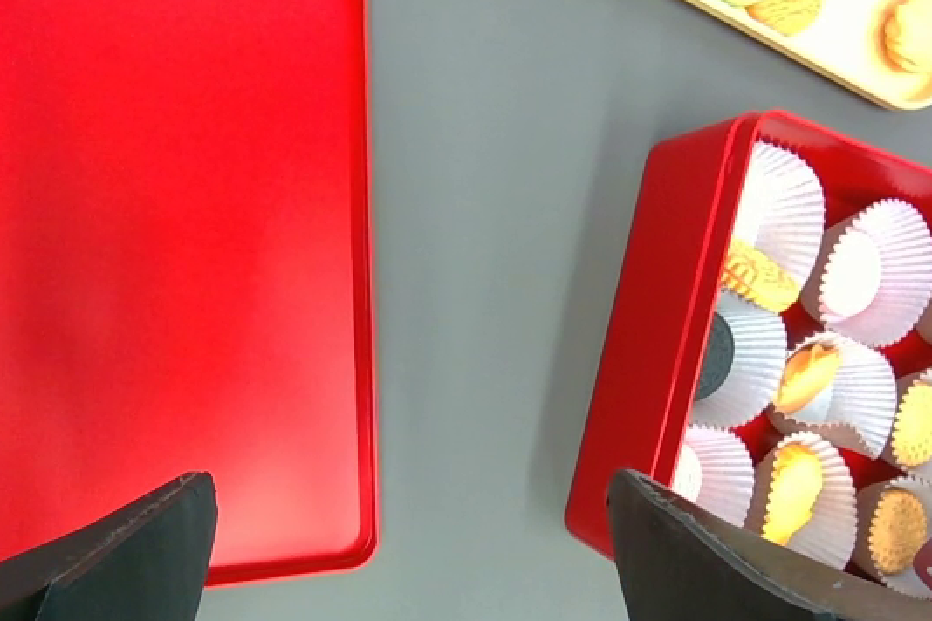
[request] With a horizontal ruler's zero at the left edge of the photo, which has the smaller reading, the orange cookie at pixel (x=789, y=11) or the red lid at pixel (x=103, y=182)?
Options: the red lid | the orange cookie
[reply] the red lid
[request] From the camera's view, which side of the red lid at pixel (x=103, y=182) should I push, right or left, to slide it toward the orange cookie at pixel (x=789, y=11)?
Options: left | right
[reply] left
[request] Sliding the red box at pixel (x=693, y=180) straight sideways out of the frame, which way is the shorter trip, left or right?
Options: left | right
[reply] right
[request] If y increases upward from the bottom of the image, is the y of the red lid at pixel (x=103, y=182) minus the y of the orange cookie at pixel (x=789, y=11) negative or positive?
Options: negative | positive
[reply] negative
